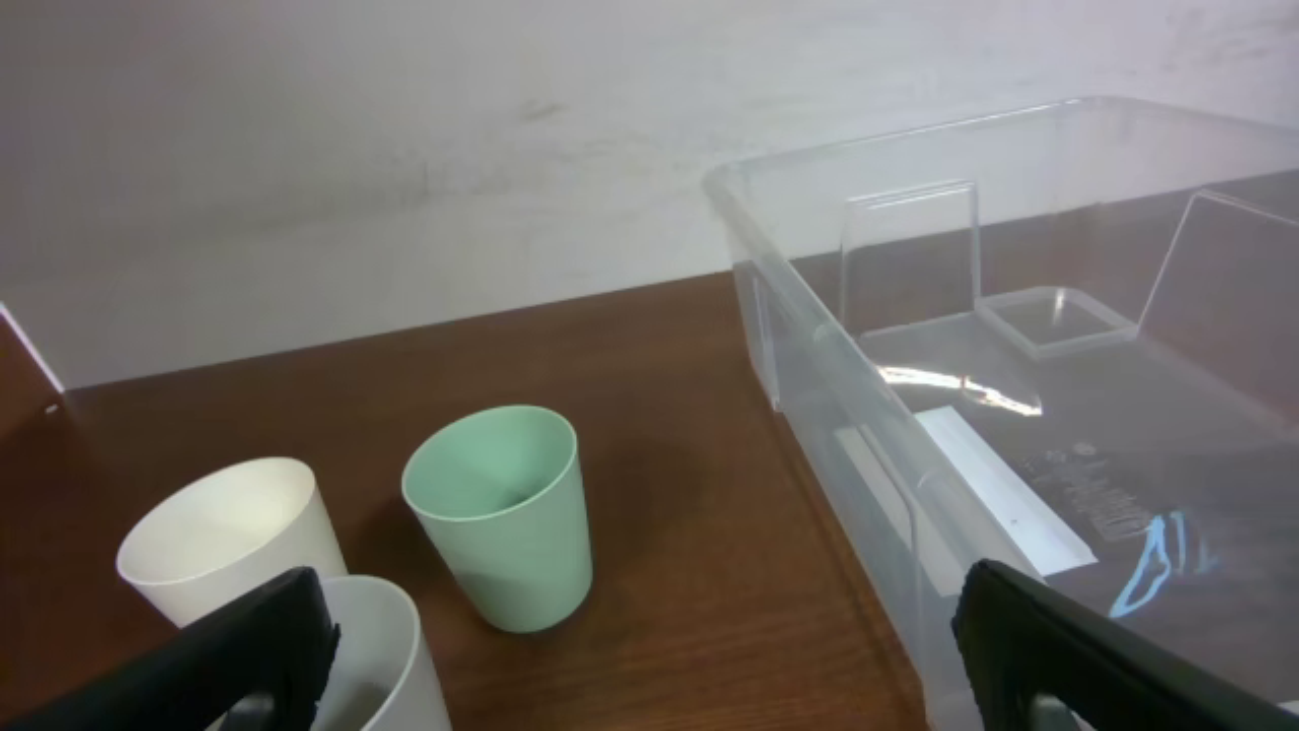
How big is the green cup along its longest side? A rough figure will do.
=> 10 cm.
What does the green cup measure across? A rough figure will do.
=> 7 cm.
